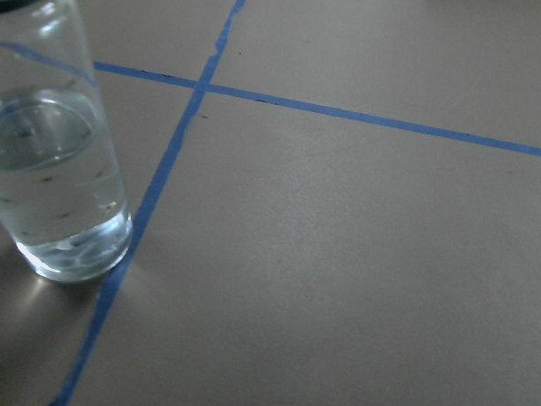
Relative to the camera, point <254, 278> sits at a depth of 245 mm.
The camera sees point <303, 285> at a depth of 247 mm.
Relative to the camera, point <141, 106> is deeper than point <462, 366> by 97 mm.
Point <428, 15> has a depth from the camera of 477 mm.
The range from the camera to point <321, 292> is 246 mm.
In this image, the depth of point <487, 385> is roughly 223 mm.
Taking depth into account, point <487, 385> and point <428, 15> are 413 mm apart.
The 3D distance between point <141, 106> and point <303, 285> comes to 191 mm.
